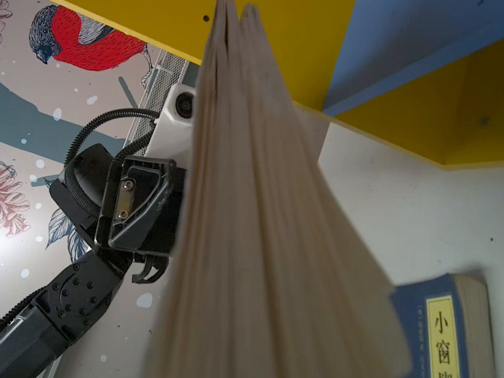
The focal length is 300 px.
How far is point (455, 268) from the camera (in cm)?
25.8
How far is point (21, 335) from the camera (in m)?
0.279
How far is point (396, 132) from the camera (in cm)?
28.8
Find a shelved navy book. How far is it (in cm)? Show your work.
Location: (443, 306)
Edges: (412, 359), (492, 351)
Span in the image = √((492 - 412)² + (359 - 351)²) = 80 px
Physical span ≈ 5.7 cm
Depth = focal length × physical span / span in the image = 300 × 5.7 / 80 = 21.4 cm
